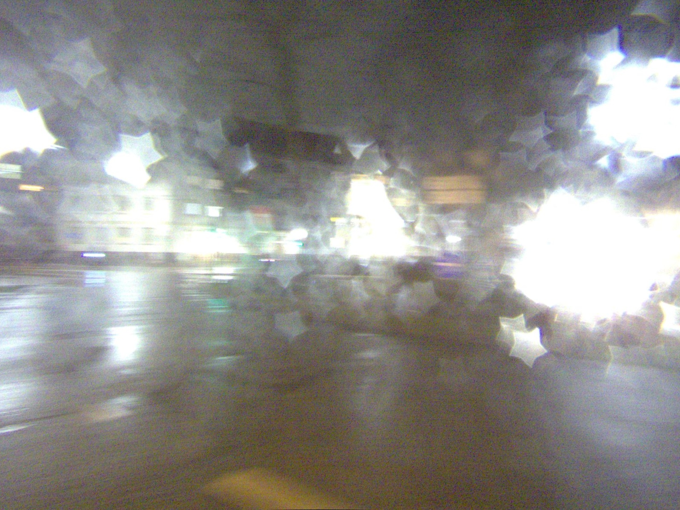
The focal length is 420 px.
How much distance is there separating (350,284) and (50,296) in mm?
8985

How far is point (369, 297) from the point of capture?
9.92 m

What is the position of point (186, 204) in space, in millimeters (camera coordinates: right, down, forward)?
(-16532, -5216, 44491)

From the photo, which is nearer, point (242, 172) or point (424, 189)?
point (424, 189)

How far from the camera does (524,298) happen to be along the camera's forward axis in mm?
9585

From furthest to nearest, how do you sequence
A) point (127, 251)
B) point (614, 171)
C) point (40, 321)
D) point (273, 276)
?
point (127, 251)
point (273, 276)
point (614, 171)
point (40, 321)

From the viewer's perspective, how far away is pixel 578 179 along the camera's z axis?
33.2 feet

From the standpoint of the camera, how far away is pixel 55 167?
163ft

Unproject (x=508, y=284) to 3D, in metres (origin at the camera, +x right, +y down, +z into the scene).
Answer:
(3.88, 0.67, 9.80)

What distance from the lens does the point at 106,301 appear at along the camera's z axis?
36.4ft

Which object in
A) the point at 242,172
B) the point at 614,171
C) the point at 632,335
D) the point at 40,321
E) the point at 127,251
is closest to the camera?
the point at 632,335

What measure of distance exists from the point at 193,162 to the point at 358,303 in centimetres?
3968

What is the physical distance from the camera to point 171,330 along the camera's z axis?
7633 mm

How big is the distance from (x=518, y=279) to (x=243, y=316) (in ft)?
20.6

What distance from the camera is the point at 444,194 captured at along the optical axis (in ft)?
28.4

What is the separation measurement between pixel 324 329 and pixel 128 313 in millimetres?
4660

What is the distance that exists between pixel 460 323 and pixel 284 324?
3518mm

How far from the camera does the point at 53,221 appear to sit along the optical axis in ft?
164

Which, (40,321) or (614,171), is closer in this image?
(40,321)

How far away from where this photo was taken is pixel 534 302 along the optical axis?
9513 millimetres

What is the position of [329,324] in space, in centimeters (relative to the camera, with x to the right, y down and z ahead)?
(-24, 142, 891)

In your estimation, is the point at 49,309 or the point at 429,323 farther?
the point at 49,309

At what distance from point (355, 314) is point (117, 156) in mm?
41596
